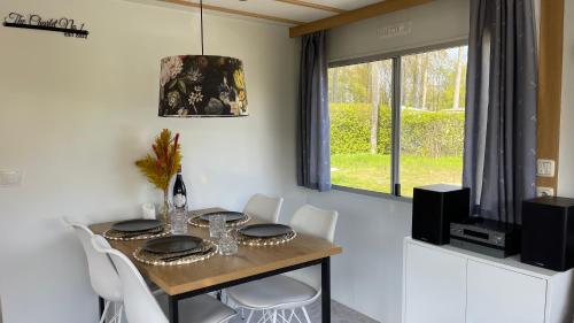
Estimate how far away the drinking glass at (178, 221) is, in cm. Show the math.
Edge pixels: (179, 208), (178, 234)
True size ≈ 15.7 cm
Size in pixels = √((179 - 178)² + (234 - 208)²) = 26 px
Focal length ≈ 440 px
Depth = focal length · true size / size in pixels = 440 · 15.7 / 26 = 265.7 cm
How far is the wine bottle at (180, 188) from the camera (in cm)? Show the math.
Edge pixels: (180, 167), (179, 208)
True size ≈ 29.7 cm
Size in pixels = √((180 - 179)² + (208 - 167)²) = 41 px
Depth = focal length · true size / size in pixels = 440 · 29.7 / 41 = 318.7 cm
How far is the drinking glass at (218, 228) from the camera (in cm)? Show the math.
Edge pixels: (216, 214), (216, 240)
True size ≈ 14.5 cm
Size in pixels = 240 - 214 = 26 px
Depth = focal length · true size / size in pixels = 440 · 14.5 / 26 = 245.4 cm
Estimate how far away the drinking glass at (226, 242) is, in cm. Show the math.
Edge pixels: (228, 230), (228, 255)
True size ≈ 13.3 cm
Size in pixels = 255 - 230 = 25 px
Depth = focal length · true size / size in pixels = 440 · 13.3 / 25 = 234.1 cm
